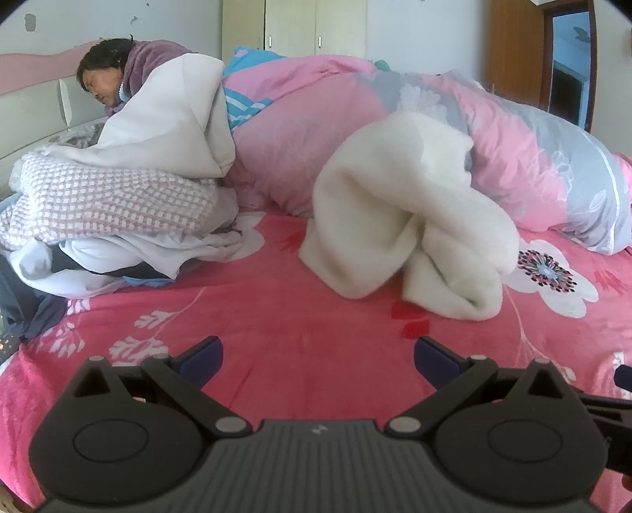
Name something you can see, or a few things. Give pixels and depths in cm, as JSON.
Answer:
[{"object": "pink floral sheet", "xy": [296, 324], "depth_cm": 31.1}, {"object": "crumpled cream towel", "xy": [411, 221], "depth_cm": 34.2}, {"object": "person", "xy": [119, 75], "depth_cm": 64.1}]

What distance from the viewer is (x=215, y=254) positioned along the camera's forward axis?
0.382 metres

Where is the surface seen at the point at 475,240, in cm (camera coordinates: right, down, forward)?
(19.9, -3.7, 32.9)

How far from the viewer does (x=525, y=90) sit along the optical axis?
1.713 metres

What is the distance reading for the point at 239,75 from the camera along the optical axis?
17.28 inches

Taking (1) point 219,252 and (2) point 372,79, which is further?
(2) point 372,79

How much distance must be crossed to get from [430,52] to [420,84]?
2.169m

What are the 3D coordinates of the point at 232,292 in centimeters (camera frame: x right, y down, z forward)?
(-10.5, 2.8, 35.2)

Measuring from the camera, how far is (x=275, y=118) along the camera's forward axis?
422 millimetres

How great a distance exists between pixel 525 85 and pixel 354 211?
2.685 m

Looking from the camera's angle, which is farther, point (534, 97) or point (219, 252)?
point (534, 97)

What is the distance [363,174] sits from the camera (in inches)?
12.54

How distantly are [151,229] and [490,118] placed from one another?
23.04 inches

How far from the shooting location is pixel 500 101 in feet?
1.510

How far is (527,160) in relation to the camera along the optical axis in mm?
415

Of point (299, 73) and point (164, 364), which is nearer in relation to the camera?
point (164, 364)

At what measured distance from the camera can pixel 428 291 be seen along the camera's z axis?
13.20 inches

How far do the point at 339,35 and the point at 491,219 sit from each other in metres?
2.153
